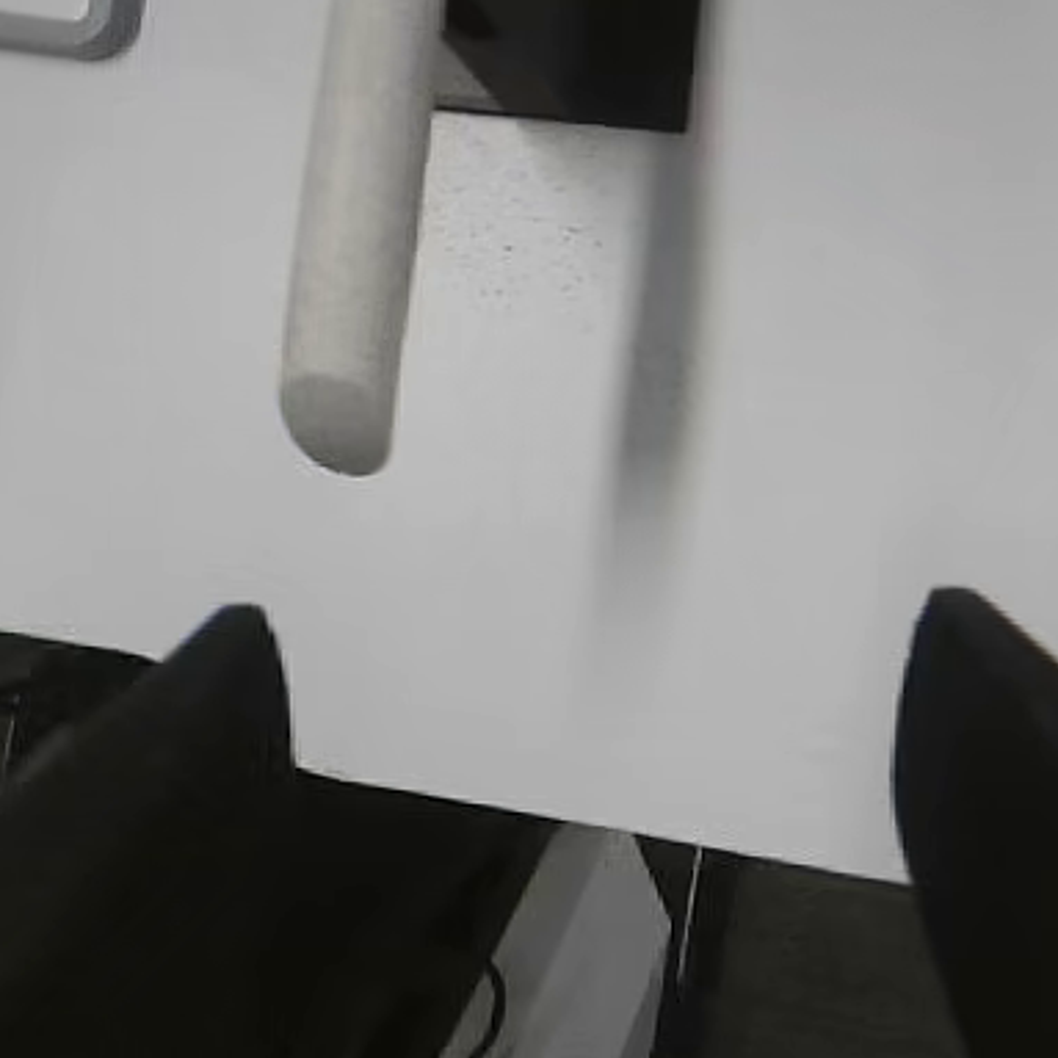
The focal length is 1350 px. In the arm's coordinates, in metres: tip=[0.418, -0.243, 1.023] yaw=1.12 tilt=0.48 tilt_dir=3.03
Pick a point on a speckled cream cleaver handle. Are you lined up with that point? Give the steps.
Speckled cream cleaver handle: at (388, 15)
Spot straight below the gripper: (735, 542)
Gap right in the picture ≈ -0.049 m
Gap up in the picture ≈ 0.095 m
Picture right, in the arm's axes = (cos(yaw), sin(yaw)) = (cos(1.12), sin(1.12)) = (0.436, 0.900)
Picture up, in the arm's axes = (-sin(yaw), cos(yaw)) = (-0.900, 0.436)
Move = gap right × picture right + gap up × picture up = -0.049 × (0.436, 0.900) + 0.095 × (-0.900, 0.436) = (-0.107, -0.003) m
New position = tip + move = (0.418, -0.243) + (-0.107, -0.003) = (0.311, -0.246) m
Distance to move = √((-0.107)² + (-0.003)²) = 0.107 m
Lined up (within 0.02 m)? 0.107 ≥ 0.02, so no
